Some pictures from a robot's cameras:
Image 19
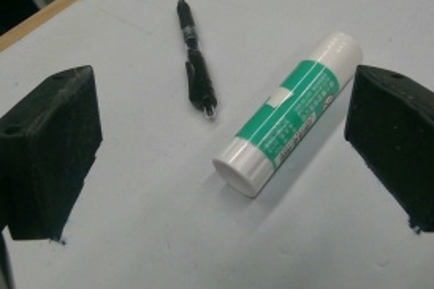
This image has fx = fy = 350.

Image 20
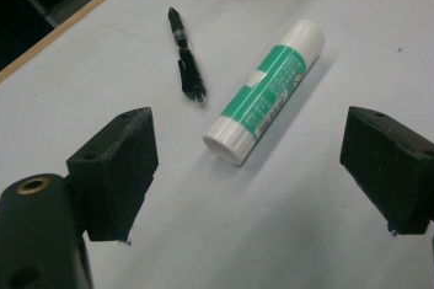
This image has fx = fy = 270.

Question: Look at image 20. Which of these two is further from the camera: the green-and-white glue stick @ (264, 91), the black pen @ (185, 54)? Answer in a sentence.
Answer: That's the black pen.

